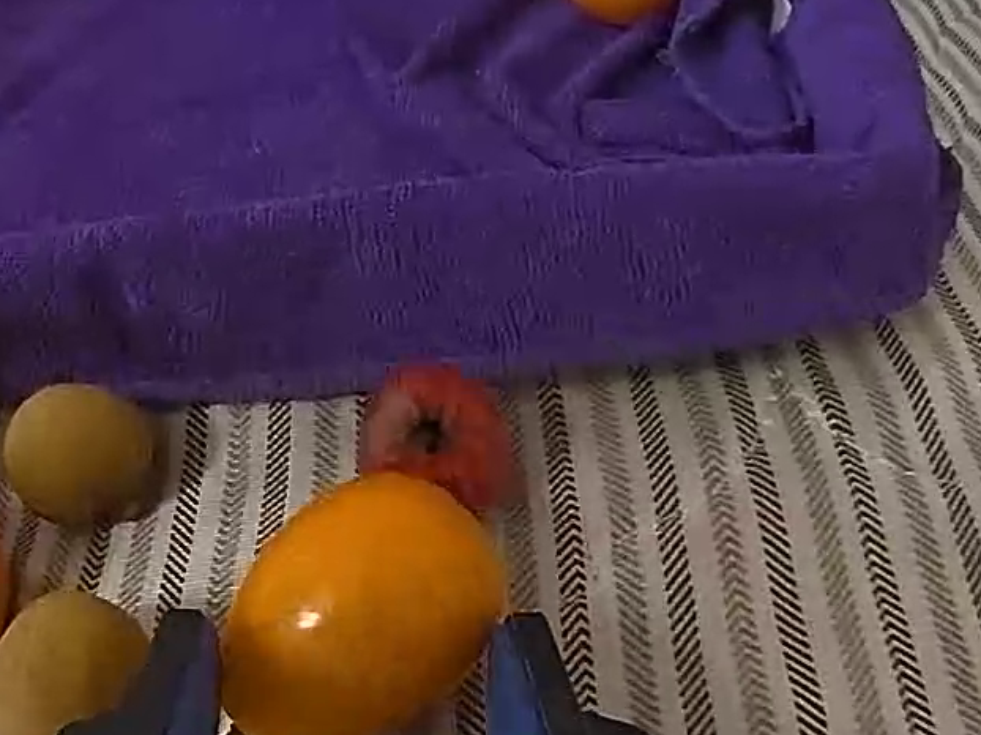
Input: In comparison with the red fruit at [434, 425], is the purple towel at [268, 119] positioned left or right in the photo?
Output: left
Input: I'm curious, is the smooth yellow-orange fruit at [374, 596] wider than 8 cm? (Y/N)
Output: N
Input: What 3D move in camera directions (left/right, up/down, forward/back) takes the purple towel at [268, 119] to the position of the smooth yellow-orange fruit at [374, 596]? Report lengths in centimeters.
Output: 2.3 cm right, 8.9 cm down, 11.8 cm back
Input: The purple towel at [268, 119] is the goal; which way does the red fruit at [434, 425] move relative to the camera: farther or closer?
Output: farther
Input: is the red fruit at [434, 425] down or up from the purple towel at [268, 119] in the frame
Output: down
